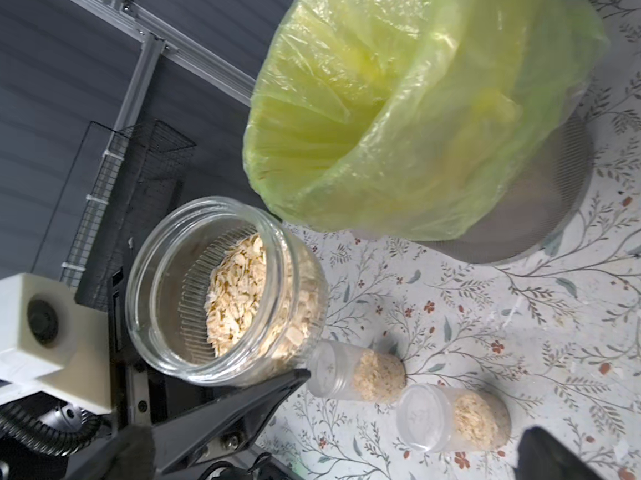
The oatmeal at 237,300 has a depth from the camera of 19.1 centimeters.
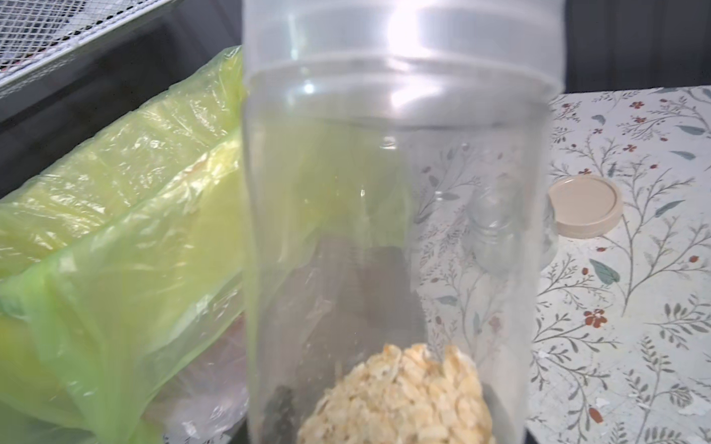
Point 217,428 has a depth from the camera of 20.1 centimeters.
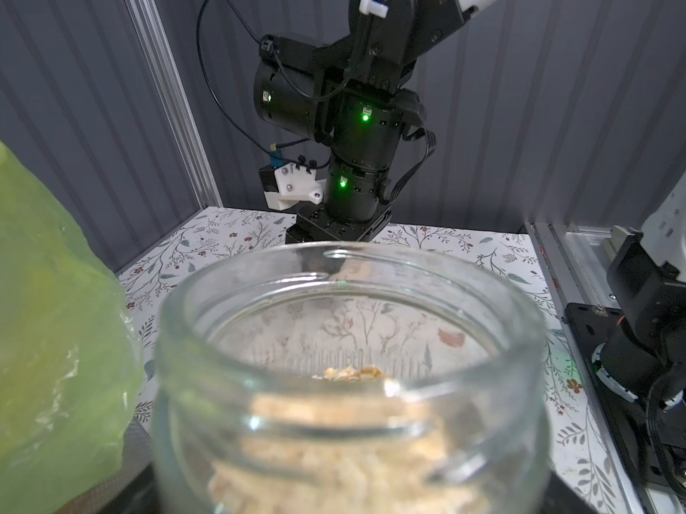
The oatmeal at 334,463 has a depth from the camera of 5.4 centimeters.
